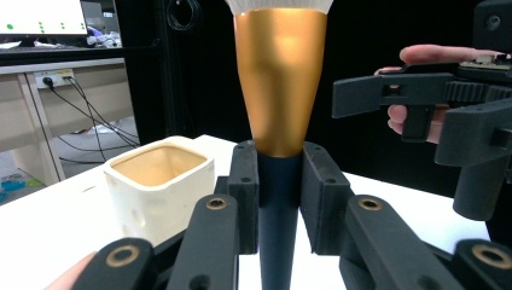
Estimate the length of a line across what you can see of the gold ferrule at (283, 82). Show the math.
Real size ≈ 2.4 cm
Opposite edges: (240, 82), (318, 82)
Size in pixels = 318 - 240 = 78 px
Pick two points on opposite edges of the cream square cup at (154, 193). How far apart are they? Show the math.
Real size ≈ 9.8 cm
Opposite edges: (113, 207), (214, 174)
Size in pixels = √((214 - 113)² + (207 - 174)²) = 106 px
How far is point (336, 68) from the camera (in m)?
0.917
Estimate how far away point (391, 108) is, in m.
0.199
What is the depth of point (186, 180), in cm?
22.9
